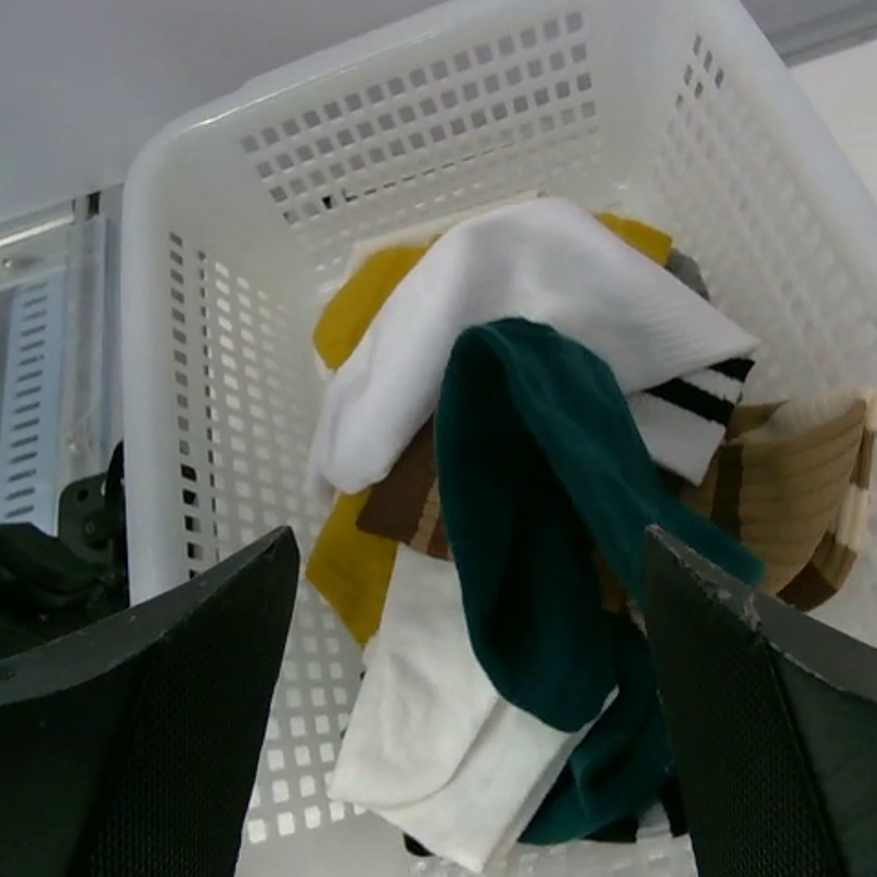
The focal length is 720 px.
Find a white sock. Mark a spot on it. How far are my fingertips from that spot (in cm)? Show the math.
Where the fingertips would meet: at (466, 541), depth ≈ 14.9 cm
White sock: at (441, 757), depth ≈ 25.2 cm
Forward = object depth - fingertip depth = 25.2 - 14.9 = 10.3 cm
Right of the fingertips ≈ -1.1 cm
Down from the fingertips ≈ 9.0 cm
Distance = √(forward² + right² + down²) = √(10.3² + (-1.1)² + 9.0²) = 13.7 cm
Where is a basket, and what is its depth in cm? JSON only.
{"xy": [656, 110], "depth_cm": 32.8}
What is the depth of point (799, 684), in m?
0.078
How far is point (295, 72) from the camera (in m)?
0.312
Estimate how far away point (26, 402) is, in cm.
41.3
